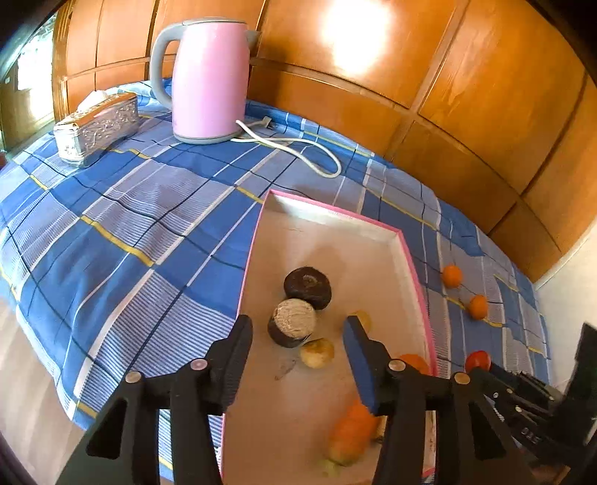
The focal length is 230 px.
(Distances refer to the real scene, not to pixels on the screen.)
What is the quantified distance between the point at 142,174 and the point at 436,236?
515 mm

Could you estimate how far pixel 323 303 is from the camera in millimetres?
199

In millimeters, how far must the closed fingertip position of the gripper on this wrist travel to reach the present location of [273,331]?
51

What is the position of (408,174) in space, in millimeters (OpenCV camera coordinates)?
(259, -197, 459)

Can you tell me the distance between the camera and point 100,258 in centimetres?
17.4

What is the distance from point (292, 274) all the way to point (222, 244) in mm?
86

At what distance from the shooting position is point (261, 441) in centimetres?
12.8

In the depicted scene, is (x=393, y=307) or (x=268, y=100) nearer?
(x=393, y=307)

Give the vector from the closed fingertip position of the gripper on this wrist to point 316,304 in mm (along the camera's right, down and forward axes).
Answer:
(18, 4, 66)

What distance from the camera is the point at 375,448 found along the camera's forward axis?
0.453 feet

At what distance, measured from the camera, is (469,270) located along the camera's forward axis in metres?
0.353

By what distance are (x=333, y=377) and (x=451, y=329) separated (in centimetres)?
19.7

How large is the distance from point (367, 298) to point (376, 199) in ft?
0.698

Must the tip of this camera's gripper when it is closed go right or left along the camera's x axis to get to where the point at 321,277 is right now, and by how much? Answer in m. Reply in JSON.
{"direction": "right", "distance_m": 0.023}

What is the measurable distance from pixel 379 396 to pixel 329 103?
52.8 centimetres

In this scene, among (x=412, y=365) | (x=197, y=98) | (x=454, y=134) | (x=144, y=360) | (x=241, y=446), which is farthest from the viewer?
(x=454, y=134)

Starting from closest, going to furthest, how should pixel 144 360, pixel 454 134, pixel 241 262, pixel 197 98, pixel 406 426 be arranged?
pixel 406 426, pixel 144 360, pixel 241 262, pixel 197 98, pixel 454 134

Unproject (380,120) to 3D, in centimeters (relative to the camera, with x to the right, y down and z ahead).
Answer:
(18.4, -30.7, 41.3)

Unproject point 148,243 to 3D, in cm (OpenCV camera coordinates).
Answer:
(-15.4, -1.7, 20.3)

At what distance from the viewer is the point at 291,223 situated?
0.273 metres

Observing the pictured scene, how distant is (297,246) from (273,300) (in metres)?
0.073

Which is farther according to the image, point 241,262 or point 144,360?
point 241,262

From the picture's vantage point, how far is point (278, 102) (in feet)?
1.445

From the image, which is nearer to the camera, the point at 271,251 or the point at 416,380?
the point at 416,380

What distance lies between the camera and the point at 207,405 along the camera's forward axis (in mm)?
62

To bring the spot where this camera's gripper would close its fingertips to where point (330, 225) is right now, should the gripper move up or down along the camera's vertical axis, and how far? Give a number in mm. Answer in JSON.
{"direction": "up", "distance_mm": 78}

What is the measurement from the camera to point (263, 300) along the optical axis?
0.202 meters
